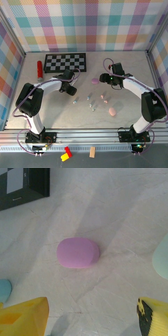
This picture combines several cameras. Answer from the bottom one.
Query: The purple case seen at (78, 252) — how long is it?
Options: 0.5 inches | 0.2 inches | 2.4 inches | 1.1 inches
Result: 2.4 inches
Query: How wide does the hand have to open to take the purple case seen at (78, 252)?
Options: 1.6 inches | 2.3 inches
Result: 1.6 inches
Query: what is distance of the chessboard seen at (11, 187) to the camera
Options: 9.0 inches | 6.2 inches | 4.3 inches
Result: 9.0 inches
